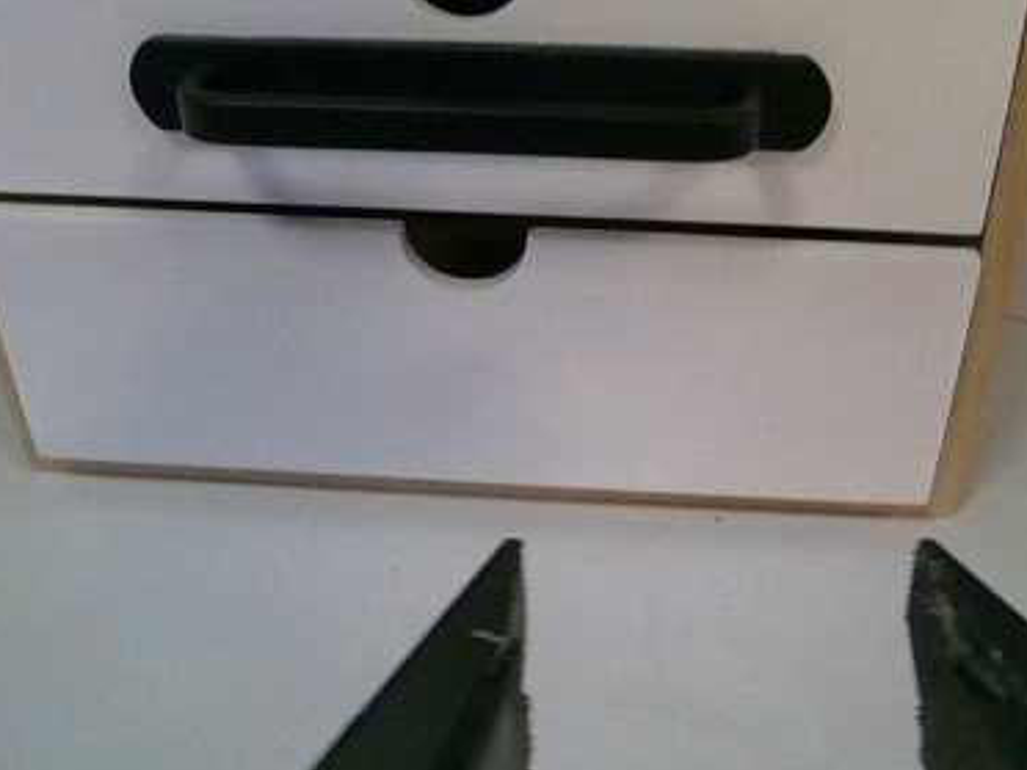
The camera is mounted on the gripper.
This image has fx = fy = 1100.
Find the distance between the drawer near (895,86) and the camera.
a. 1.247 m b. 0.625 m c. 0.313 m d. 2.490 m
c. 0.313 m
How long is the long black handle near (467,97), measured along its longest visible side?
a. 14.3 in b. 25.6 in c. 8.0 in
c. 8.0 in
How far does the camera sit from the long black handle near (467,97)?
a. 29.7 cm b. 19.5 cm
a. 29.7 cm
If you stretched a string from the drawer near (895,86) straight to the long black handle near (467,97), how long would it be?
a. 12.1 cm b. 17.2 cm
a. 12.1 cm
